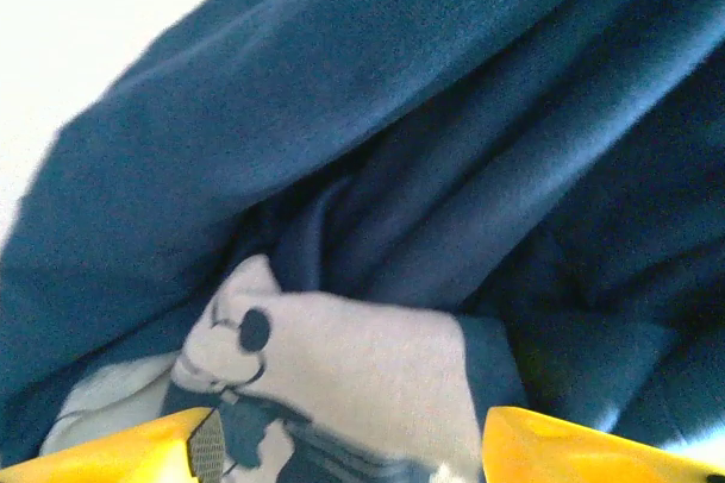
fingertip-to-navy cloth at (482, 144) lateral offset: 3.2 cm to the right.
in-hand camera vertical offset from the tool axis to the navy cloth at (482, 144): 4.7 cm up.
range to the navy cloth at (482, 144): 11.5 cm.
